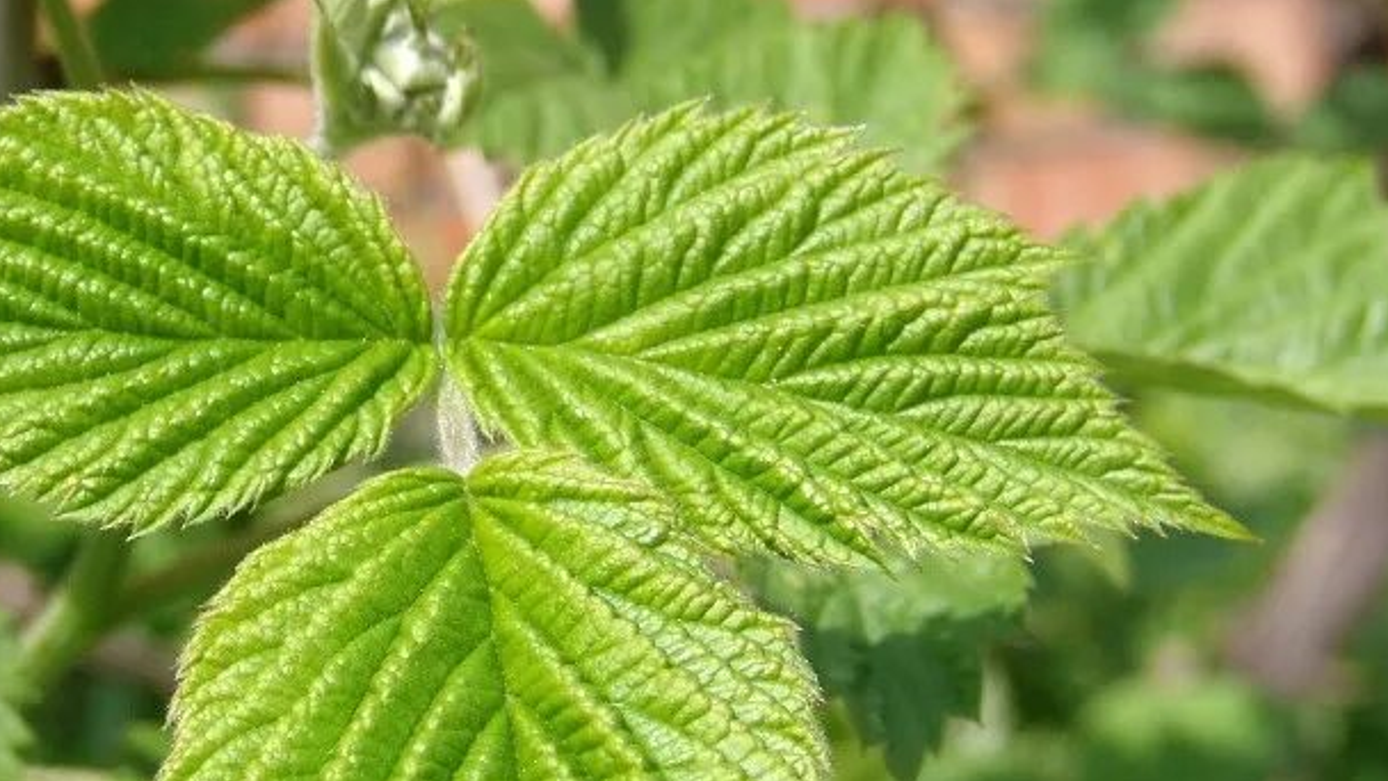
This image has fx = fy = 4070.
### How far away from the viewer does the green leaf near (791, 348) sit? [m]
Its depth is about 0.359 metres.

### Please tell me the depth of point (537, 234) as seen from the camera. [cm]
36.6 centimetres, roughly.

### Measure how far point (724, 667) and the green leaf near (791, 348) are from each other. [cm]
I get 3.0 centimetres.

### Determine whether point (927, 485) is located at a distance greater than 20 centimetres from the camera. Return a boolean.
true

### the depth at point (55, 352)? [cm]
Close to 35.6 centimetres.

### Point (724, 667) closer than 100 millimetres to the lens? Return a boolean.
false

